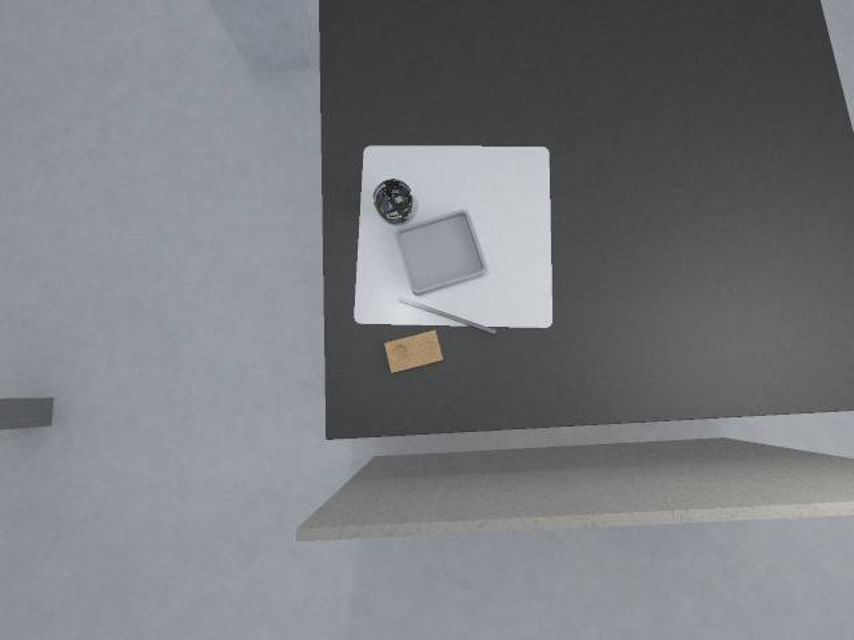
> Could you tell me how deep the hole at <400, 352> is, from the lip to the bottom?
0.8 centimeters
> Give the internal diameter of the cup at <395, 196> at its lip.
7.7 centimeters
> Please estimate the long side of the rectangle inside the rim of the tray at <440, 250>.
15.4 centimeters
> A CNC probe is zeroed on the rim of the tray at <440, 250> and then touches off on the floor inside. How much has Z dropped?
1.7 centimeters
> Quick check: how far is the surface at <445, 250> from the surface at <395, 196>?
16.9 centimeters
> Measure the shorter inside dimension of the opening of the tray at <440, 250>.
13.8 centimeters
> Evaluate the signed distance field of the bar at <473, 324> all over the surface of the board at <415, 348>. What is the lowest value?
3.4 centimeters
